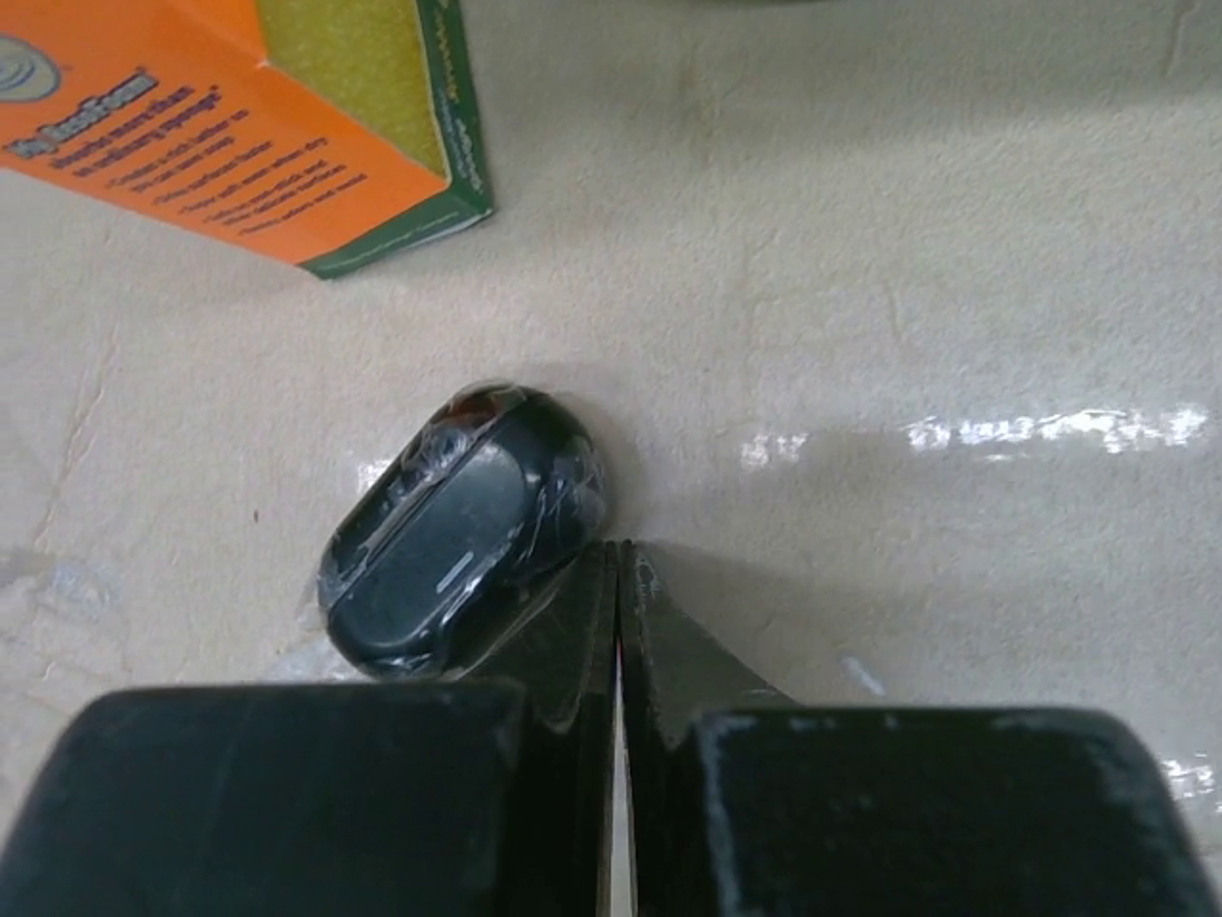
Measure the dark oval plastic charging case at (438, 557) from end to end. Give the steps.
Real size ~ 6.3 cm
Opposite edges: (346, 657), (571, 414)
Size in pixels = sqrt((571 - 346)**2 + (657 - 414)**2) = 331 px
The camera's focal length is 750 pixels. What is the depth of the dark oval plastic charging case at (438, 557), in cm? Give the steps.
Depth = focal length * real size / size in pixels = 750 * 6.3 / 331 = 14.3 cm
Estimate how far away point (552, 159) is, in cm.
16.0
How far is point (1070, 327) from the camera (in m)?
0.134
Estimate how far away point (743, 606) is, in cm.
14.7
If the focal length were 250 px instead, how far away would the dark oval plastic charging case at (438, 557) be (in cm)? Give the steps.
Depth = focal length * real size / size in pixels = 250 * 6.3 / 331 = 4.8 cm
